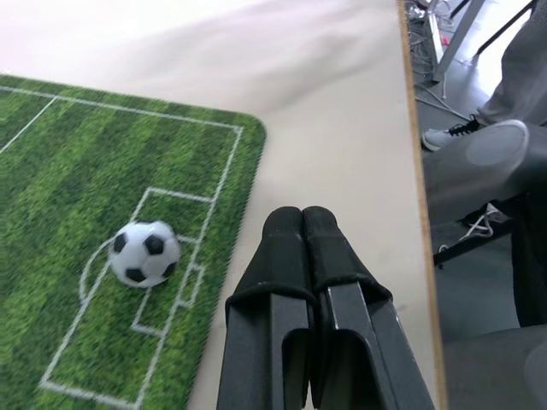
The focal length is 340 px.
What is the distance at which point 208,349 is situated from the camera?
10.3cm

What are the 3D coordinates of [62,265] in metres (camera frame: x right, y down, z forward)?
(-0.074, 0.021, 0.117)

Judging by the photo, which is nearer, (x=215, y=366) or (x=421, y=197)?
(x=215, y=366)

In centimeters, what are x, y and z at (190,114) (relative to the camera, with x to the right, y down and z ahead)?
(-4.2, -4.7, 17.1)

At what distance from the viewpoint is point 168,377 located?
9.8 centimetres

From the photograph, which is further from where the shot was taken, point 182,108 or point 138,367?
point 182,108

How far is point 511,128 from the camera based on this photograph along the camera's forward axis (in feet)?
1.180

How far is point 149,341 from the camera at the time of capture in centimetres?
10.4

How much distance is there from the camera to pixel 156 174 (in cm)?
14.5

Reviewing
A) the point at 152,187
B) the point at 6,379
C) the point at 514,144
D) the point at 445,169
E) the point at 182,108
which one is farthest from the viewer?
the point at 445,169

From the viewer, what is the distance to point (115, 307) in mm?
110

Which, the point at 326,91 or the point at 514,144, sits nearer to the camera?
the point at 326,91

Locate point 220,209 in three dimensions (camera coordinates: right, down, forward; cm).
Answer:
(-2.1, 0.1, 13.5)

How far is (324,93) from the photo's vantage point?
191mm

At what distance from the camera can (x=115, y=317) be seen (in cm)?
10.8

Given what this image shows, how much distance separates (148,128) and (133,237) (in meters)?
0.073

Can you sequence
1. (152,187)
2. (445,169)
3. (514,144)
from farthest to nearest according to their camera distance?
(445,169)
(514,144)
(152,187)

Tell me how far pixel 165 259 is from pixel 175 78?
0.121 metres

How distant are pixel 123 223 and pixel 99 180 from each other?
2.6cm

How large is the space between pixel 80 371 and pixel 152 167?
8.2 centimetres

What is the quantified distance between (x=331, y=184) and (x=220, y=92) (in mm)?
84

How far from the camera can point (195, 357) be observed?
0.333 ft
